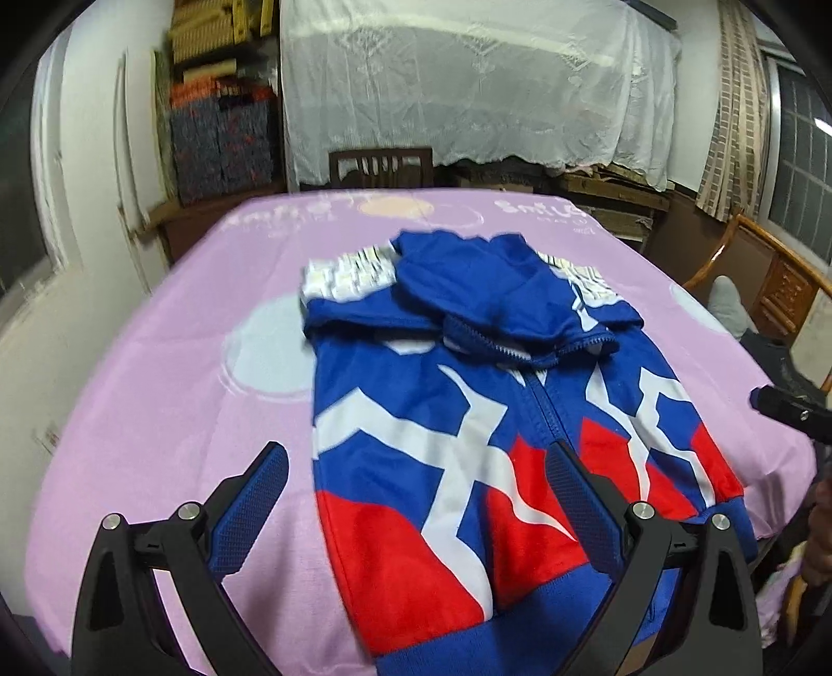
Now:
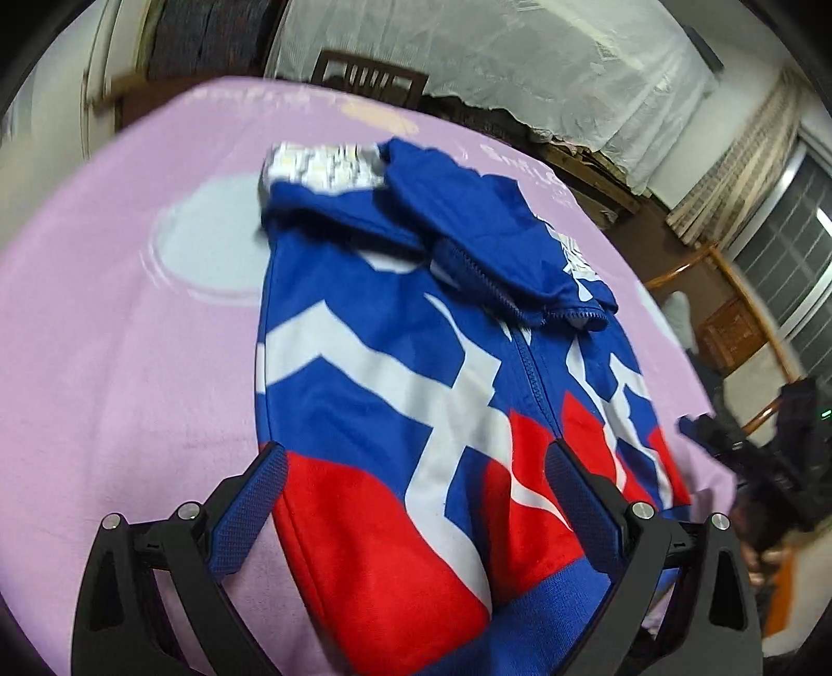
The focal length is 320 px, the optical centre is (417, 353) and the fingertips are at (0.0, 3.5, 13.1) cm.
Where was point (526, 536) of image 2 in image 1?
[526, 548]
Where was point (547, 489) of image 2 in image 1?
[553, 502]
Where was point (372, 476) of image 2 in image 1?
[394, 510]
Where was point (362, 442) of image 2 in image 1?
[391, 487]
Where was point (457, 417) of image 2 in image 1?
[464, 459]
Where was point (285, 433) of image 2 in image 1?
[331, 485]
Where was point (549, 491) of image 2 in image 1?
[555, 503]
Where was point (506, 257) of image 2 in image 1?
[510, 313]
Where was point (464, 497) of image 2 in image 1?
[476, 522]
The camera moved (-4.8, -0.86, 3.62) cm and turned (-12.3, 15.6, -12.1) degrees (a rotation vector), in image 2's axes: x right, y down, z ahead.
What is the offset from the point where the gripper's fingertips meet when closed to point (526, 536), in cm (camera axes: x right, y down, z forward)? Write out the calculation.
Same point in image 1: (526, 548)
Lens distortion: large, but it has little effect on this depth
Corrected for the turn = (526, 548) rotated by (12.3, -15.6, 12.1) degrees = (399, 466)
Disparity in x = 399 - 526 = -127 px
Pixels from centre = 399 - 417 = -18 px
Depth = (focal length × move right - pixels from centre × move ahead) / disparity = (320 × (-4.8) - (-18) × 3.62) / (-127) = (-1536 - (-65.16)) / (-127) = -1470.84 / (-127) = 11.6 cm
Right of the camera ≈ 4.7 cm
Down from the camera ≈ 7.9 cm
Offset = (right, down, depth) - fingertips = (4.7, 7.9, 11.6) - (0.0, 3.5, 13.1) = (4.7, 4.4, -1.5) cm
Is that point where the fingertips would close? no
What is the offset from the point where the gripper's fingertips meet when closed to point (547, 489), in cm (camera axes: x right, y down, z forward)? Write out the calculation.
Same point in image 1: (553, 502)
Lens distortion: large, but it has little effect on this depth
Corrected for the turn = (553, 502) rotated by (12.3, -15.6, 12.1) degrees = (431, 432)
Disparity in x = 431 - 547 = -116 px
Pixels from centre = 431 - 417 = 14 px
Depth = (focal length × move right - pixels from centre × move ahead) / disparity = (320 × (-4.8) - 14 × 3.62) / (-116) = (-1536 - 50.68) / (-116) = -1586.68 / (-116) = 13.7 cm
Right of the camera ≈ 6.3 cm
Down from the camera ≈ 6.6 cm
Offset = (right, down, depth) - fingertips = (6.3, 6.6, 13.7) - (0.0, 3.5, 13.1) = (6.3, 3.1, 0.6) cm
Is that point where the fingertips would close? no
